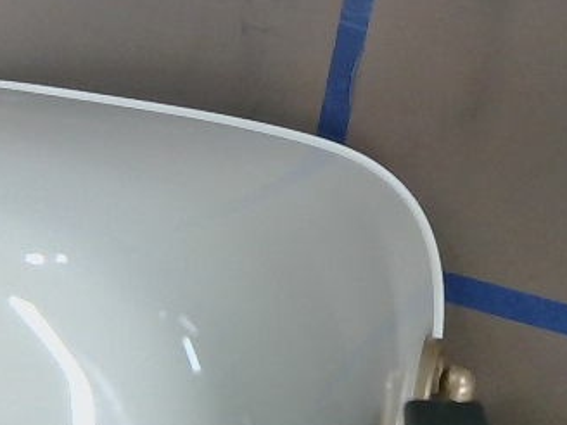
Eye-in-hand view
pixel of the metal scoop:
Not in view
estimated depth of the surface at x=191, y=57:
11 inches
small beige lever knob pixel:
x=465, y=386
